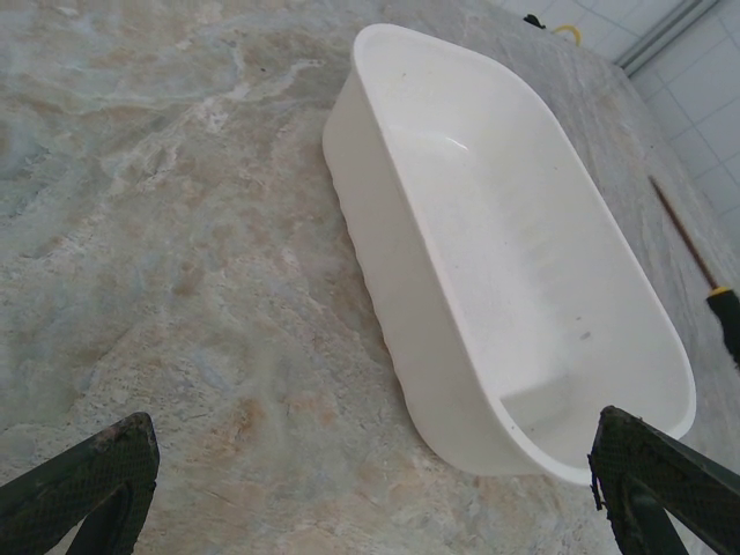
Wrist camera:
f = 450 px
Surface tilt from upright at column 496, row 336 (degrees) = 89
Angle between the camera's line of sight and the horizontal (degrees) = 48
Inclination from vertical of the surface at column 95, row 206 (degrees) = 90
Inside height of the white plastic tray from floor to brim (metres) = 0.06
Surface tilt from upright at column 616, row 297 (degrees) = 6
